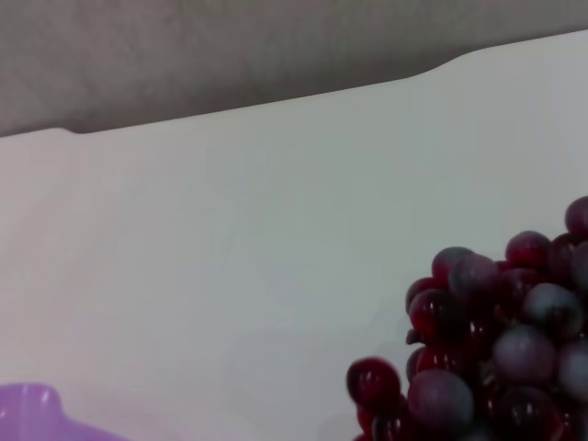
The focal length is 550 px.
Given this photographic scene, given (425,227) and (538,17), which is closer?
(425,227)

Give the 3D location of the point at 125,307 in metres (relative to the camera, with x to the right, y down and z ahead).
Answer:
(-0.100, 0.049, 0.320)

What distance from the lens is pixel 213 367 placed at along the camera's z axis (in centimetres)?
26.7

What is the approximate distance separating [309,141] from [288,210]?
0.08 meters

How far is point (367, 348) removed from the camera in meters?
0.25

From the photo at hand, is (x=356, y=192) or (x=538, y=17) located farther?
(x=538, y=17)

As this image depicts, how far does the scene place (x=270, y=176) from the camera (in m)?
0.38

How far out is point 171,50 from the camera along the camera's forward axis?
1.589 feet

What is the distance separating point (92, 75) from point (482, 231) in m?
0.39

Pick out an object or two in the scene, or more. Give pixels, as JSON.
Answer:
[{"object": "berries", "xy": [496, 341]}]

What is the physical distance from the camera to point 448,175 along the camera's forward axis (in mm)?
327

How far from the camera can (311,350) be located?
0.26 metres

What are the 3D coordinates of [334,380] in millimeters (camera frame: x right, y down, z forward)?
(15, 69, 242)

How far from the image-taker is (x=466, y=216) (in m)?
0.30

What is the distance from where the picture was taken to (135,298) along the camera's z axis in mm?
324

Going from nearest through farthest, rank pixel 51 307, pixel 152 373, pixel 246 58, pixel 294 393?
pixel 294 393, pixel 152 373, pixel 51 307, pixel 246 58

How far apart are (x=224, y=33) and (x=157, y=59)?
0.227ft

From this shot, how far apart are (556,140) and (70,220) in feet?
1.09
